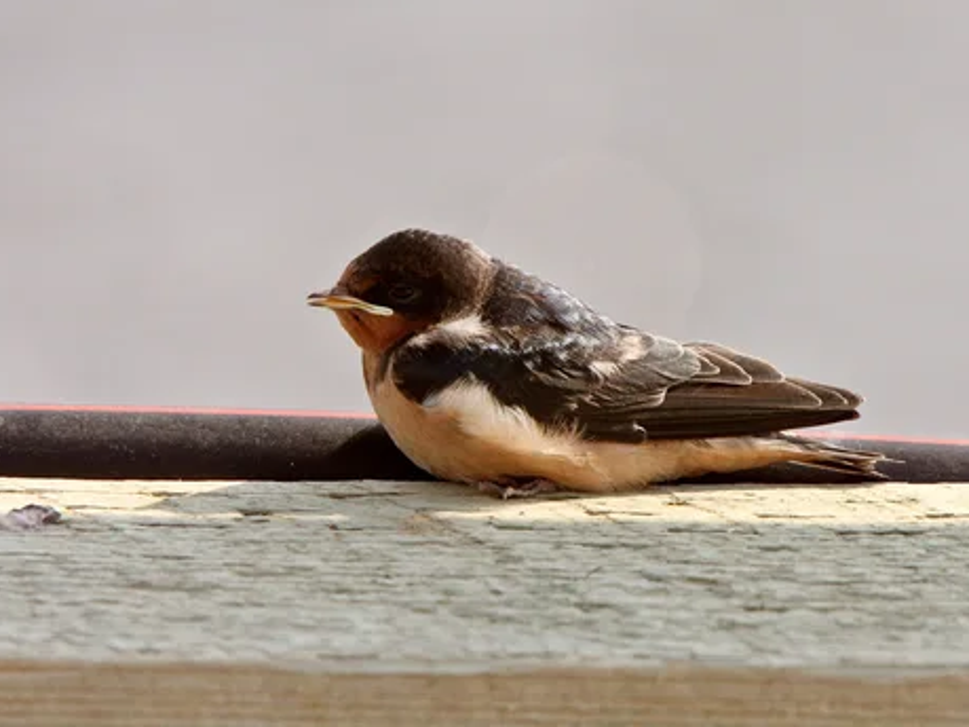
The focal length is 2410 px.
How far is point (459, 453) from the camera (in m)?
0.495
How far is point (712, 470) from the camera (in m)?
0.515
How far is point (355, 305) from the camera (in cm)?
53.7
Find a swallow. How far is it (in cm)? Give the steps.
Pixel: (558, 381)
Edge pixels: (309, 301), (879, 474)
Span in pixels = √((879 − 309)² + (474 − 301)²) = 596 px
Real span ≈ 13.0 cm
Depth = focal length × real span ÷ span in pixels = 2410 × 13.0 ÷ 596 = 52.6 cm
